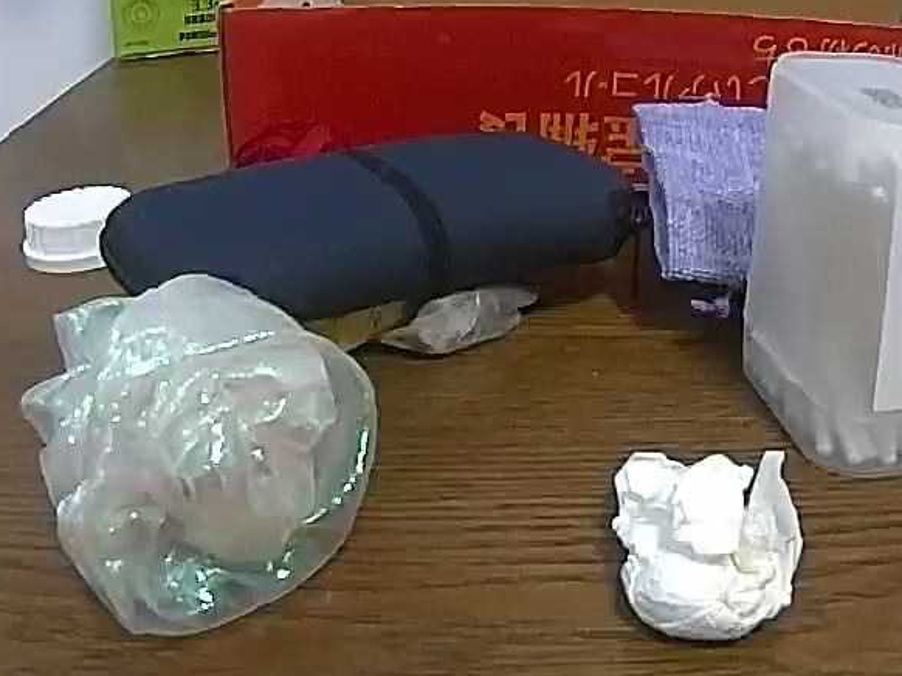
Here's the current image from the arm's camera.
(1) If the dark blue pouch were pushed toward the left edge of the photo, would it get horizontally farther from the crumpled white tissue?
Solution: Yes.
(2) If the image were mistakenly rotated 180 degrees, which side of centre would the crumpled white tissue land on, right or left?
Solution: Left.
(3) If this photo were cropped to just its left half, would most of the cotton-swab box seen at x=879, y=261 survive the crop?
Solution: No.
